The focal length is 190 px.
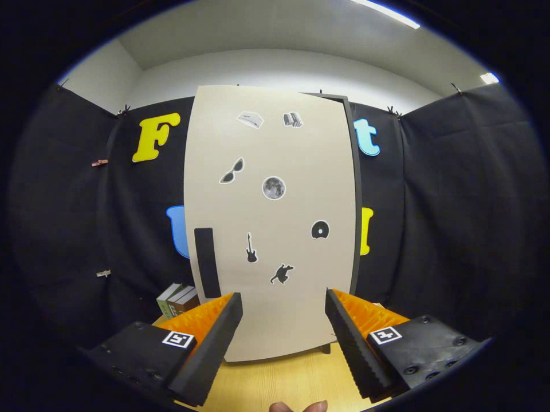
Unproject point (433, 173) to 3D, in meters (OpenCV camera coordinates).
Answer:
(0.973, -0.249, 0.834)

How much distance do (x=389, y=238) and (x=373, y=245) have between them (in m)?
0.15

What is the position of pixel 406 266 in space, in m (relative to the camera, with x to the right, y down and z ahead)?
(0.970, 0.508, 1.071)

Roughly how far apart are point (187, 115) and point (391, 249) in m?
1.60

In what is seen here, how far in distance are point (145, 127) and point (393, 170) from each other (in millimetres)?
1562

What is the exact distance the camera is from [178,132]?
75.6 cm

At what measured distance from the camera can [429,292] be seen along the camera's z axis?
2.615 feet

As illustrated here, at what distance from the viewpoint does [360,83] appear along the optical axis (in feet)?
3.44

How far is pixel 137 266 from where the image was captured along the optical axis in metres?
0.71

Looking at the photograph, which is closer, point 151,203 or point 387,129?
point 151,203

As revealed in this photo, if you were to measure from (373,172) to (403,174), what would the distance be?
28.6cm

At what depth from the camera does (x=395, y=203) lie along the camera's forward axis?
112.7 cm

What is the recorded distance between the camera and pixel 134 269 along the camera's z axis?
69.6 cm

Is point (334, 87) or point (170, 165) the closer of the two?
point (170, 165)

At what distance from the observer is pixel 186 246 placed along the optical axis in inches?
28.56

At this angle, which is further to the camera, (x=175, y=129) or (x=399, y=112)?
(x=399, y=112)

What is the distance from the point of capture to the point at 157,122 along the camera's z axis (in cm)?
73.7
